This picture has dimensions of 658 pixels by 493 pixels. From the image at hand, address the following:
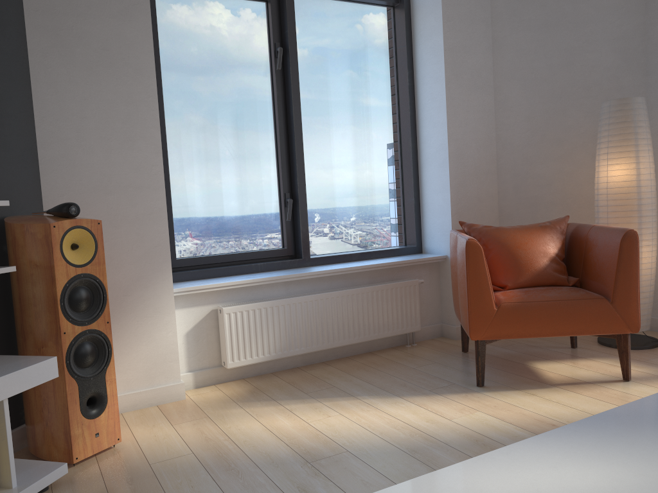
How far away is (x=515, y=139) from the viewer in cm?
411

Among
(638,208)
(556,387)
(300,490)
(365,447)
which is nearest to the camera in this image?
(300,490)

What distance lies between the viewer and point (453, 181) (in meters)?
3.98

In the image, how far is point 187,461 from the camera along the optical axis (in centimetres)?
233

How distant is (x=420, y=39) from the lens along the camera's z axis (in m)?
4.09

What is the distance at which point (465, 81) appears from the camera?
3.99m

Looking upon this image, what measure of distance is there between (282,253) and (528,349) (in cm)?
172

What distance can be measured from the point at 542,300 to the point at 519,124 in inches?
64.8

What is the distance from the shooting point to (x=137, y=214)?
2.97 m

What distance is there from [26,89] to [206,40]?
1237 millimetres

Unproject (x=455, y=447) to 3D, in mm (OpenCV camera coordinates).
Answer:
(513, 815, 2314)

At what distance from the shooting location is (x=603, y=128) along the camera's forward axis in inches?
140

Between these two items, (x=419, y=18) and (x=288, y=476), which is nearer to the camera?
(x=288, y=476)

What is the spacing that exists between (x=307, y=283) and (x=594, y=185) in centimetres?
213

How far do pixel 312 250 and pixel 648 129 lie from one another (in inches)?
88.6

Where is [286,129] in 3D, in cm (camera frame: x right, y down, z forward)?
(-29, -78, 383)

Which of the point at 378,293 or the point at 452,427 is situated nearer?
the point at 452,427

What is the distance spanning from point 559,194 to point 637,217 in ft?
2.21

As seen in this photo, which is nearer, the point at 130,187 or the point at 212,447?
the point at 212,447

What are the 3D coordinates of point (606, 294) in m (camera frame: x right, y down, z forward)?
(1.44, 0.25, 2.96)

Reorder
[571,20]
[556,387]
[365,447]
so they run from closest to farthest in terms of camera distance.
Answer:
[365,447], [556,387], [571,20]

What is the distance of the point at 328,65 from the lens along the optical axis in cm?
399

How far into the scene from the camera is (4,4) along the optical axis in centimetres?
258
